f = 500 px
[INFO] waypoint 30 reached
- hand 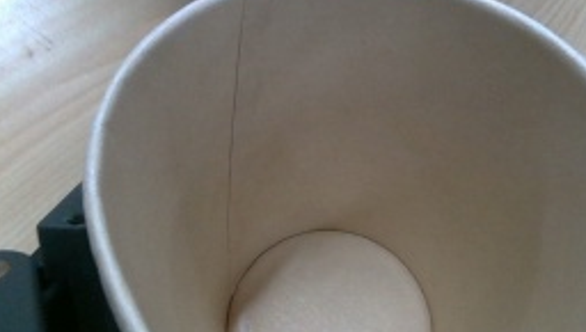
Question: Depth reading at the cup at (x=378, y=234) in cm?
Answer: approximately 16.0 centimeters

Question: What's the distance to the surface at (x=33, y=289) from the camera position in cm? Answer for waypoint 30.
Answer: approximately 6.8 centimeters

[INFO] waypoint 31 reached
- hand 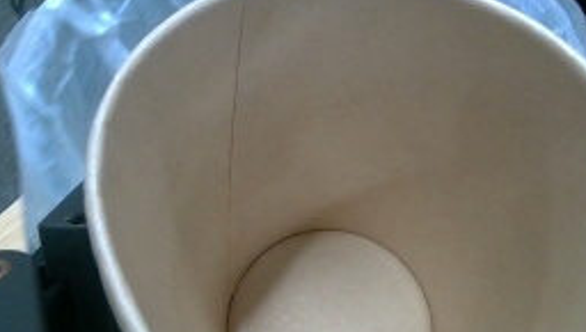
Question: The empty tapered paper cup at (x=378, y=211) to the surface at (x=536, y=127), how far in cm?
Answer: approximately 6.7 centimeters

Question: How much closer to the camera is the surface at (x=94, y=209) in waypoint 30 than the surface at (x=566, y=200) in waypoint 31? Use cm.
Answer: 2.0 centimeters

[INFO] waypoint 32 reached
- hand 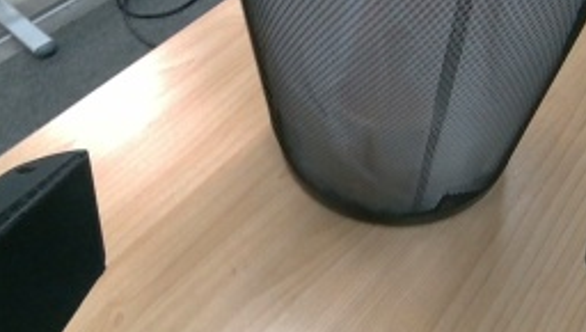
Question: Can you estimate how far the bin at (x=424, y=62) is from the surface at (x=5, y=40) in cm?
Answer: approximately 172.7 centimeters

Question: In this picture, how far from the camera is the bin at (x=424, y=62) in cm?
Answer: approximately 24.4 centimeters

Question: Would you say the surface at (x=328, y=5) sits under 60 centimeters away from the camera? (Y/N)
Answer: Y

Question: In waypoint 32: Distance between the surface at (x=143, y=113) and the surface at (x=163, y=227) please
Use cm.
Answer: approximately 12.9 centimeters

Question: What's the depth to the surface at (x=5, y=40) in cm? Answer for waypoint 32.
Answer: approximately 162.3 centimeters

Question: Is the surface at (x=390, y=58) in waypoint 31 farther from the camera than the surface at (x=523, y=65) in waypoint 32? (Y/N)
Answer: N

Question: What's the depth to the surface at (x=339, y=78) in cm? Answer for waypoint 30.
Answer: approximately 10.8 centimeters

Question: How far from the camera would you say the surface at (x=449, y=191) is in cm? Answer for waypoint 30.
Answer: approximately 11.9 centimeters

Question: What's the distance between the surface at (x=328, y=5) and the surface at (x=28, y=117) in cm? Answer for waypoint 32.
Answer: approximately 139.5 centimeters

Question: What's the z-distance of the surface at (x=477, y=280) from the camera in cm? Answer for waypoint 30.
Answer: approximately 11.3 centimeters

